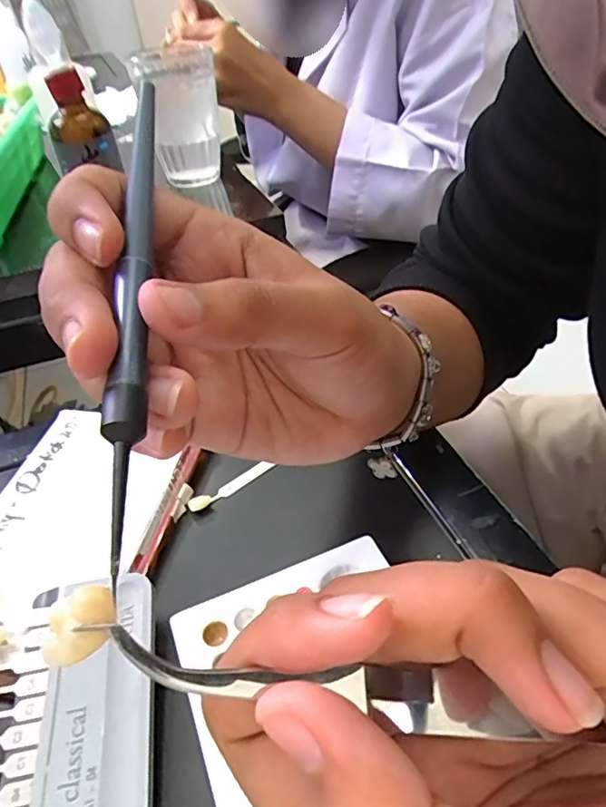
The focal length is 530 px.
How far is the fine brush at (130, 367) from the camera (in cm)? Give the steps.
Edges: (137, 107), (117, 575)
True span parallel to the image plane ≈ 11.1 cm
Span in the image = √((137 - 117)² + (575 - 107)²) = 468 px
Distance from the camera = focal length · true span / span in the image = 530 · 11.1 / 468 = 12.6 cm
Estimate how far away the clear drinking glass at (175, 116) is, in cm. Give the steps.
Edges: (168, 47), (184, 187)
True span parallel to the image plane ≈ 11.5 cm
Span in the image = √((184 - 168)² + (187 - 47)²) = 141 px
Distance from the camera = focal length · true span / span in the image = 530 · 11.5 / 141 = 43.2 cm
